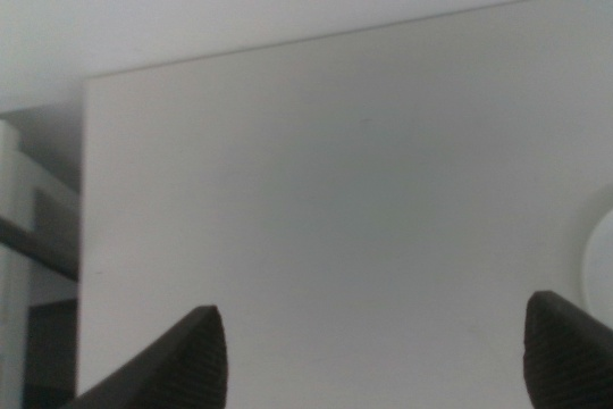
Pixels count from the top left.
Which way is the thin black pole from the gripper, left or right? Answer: left
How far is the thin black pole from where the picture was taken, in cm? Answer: 40.7
